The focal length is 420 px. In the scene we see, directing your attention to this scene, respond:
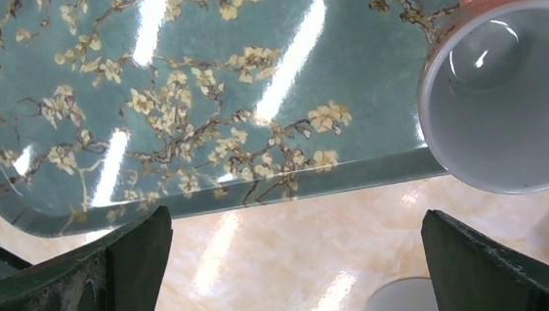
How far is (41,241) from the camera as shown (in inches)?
15.35

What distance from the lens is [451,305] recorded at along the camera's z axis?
0.12m

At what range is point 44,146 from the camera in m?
0.33

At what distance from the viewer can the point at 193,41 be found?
258mm

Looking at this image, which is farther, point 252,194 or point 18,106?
point 18,106

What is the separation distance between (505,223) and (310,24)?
0.17m

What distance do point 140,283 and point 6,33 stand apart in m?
0.25

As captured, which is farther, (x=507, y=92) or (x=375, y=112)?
(x=375, y=112)

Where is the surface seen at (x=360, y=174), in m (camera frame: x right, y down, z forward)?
(0.054, 0.012, 0.261)

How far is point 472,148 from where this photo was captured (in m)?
0.16

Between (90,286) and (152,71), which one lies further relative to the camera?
(152,71)

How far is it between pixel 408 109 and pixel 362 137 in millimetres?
32

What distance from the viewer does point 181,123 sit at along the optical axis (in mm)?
286

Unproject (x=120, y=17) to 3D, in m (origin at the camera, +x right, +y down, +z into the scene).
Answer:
(-0.093, -0.084, 0.265)

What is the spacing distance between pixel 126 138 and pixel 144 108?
30 millimetres

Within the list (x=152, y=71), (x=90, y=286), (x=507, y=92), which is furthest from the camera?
(x=152, y=71)

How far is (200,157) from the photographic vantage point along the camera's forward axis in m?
0.29

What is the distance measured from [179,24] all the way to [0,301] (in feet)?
0.69

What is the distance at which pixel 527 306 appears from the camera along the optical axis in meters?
0.08

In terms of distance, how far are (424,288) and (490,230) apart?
6.1 cm

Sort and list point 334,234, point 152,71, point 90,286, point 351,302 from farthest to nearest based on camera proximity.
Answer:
point 351,302 → point 334,234 → point 152,71 → point 90,286

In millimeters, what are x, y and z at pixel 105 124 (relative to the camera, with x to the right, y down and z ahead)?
(-118, -21, 306)

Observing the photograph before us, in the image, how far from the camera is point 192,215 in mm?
297
